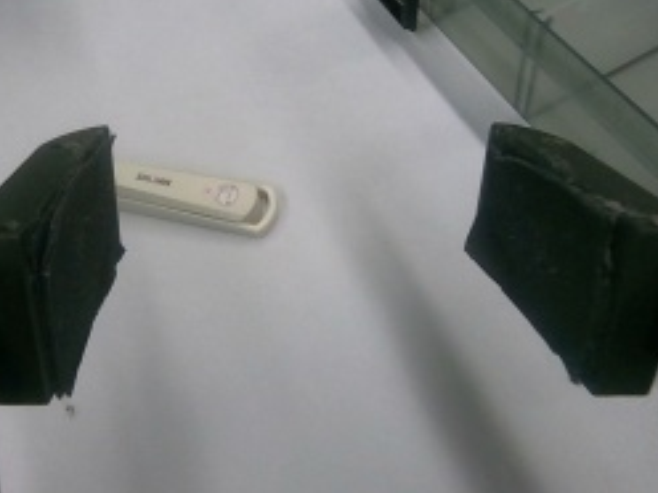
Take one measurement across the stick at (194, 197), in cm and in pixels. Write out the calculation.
True span ≈ 1.4 cm
Edge pixels: (190, 220), (198, 176)
Apparent span = sqrt((198 - 190)^2 + (220 - 176)^2) = 45 px
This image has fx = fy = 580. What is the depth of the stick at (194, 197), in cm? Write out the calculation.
Distance from the camera = focal length * true span / apparent span = 580 * 1.4 / 45 = 18.0 cm
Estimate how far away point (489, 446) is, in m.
0.129
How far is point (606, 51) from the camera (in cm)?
15.5
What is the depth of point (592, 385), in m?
0.076
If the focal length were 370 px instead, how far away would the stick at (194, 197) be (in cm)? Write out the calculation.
Distance from the camera = focal length * true span / apparent span = 370 * 1.4 / 45 = 11.5 cm
